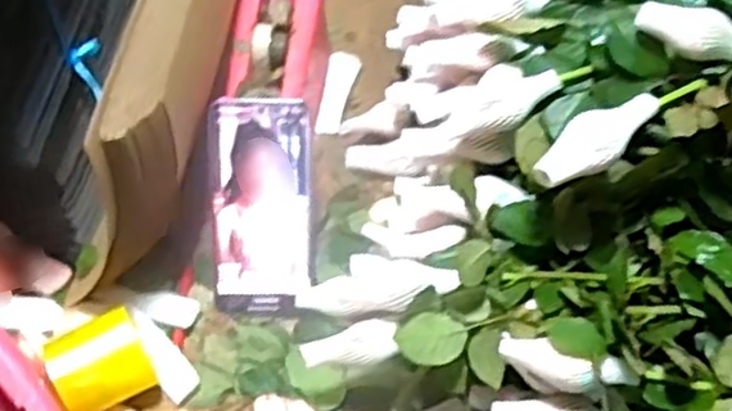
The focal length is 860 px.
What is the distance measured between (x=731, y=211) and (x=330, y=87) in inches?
14.67

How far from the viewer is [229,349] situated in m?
0.632

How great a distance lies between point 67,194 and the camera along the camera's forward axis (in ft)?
2.084

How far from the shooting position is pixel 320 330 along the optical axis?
2.127 ft

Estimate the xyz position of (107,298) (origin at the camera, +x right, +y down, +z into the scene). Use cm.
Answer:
(-19.2, 6.9, 64.9)

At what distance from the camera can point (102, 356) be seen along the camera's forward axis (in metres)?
0.578

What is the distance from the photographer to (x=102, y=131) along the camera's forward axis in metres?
0.499

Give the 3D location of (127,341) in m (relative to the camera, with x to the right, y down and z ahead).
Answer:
(-0.160, 0.091, 0.586)

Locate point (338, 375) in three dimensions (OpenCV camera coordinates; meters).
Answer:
(-0.019, 0.122, 0.620)

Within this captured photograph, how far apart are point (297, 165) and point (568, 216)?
7.73 inches

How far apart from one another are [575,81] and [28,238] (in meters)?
0.413

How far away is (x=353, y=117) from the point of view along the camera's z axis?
0.752 meters

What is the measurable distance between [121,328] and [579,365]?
0.998 feet

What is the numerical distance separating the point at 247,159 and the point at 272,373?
15.6cm

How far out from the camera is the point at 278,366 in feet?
2.038

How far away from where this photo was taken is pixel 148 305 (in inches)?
25.34

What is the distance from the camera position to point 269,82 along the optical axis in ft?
2.293
